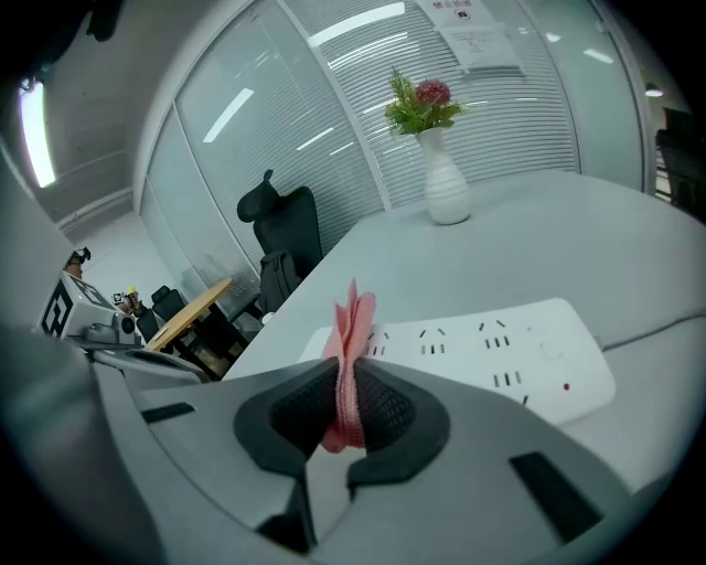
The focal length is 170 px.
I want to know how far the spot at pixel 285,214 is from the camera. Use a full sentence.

The estimated depth of the spot at pixel 285,214 from the camera is 0.78 meters.

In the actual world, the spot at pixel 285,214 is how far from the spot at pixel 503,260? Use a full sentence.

The straight-line distance between the spot at pixel 285,214 and the spot at pixel 503,260 is 0.86 meters.

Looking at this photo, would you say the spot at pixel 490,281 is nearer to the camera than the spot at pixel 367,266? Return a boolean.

true

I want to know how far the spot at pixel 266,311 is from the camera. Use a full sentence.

The picture puts the spot at pixel 266,311 at a depth of 0.78 meters.

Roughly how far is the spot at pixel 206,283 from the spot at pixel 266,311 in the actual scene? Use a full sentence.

A string stretched from the spot at pixel 206,283 to the spot at pixel 266,311 would measure 1.58 meters.

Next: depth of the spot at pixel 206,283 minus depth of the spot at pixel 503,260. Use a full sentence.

The camera's distance to the spot at pixel 206,283 is greater than its distance to the spot at pixel 503,260 by 1.48 meters.

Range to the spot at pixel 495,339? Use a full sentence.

The estimated depth of the spot at pixel 495,339 from the camera is 0.08 meters.

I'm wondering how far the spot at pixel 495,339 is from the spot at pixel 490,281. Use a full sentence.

distance from the spot at pixel 490,281 to the spot at pixel 495,339 is roughly 0.10 meters

